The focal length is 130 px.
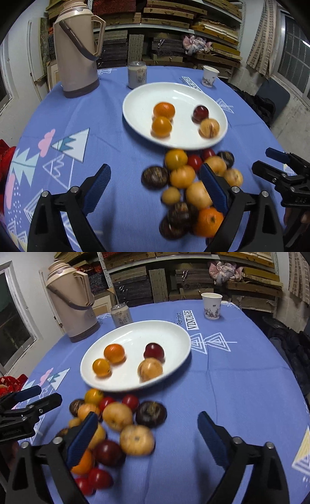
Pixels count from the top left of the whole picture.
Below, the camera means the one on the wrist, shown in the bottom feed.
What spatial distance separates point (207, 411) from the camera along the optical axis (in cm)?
18.5

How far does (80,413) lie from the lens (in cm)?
18.5

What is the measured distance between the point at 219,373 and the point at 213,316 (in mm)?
254

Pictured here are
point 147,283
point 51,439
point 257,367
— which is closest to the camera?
point 51,439

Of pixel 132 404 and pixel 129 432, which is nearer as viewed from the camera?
pixel 129 432

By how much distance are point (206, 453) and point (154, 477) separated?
7.4 centimetres

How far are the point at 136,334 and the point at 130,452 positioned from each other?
1.036 feet

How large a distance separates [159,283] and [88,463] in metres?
1.452

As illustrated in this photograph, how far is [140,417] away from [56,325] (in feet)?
5.432

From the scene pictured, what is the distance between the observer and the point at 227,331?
32.4 cm

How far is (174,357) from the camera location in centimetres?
26.9

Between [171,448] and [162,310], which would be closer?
[171,448]

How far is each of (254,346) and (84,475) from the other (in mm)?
429

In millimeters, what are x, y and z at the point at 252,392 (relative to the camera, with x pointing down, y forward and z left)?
(26, 185, -172)

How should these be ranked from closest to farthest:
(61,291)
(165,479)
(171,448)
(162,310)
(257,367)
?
(165,479) < (171,448) < (257,367) < (61,291) < (162,310)

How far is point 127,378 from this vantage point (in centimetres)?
25.5

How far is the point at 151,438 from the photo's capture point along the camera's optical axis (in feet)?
0.502

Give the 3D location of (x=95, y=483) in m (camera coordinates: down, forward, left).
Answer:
(0.134, 0.113, 0.072)

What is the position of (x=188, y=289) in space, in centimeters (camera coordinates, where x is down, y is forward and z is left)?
(-87.7, 105.8, -35.0)

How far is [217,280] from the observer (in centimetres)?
84.9

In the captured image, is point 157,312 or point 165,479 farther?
point 157,312

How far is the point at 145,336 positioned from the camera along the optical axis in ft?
1.166

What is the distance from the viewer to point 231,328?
330 mm
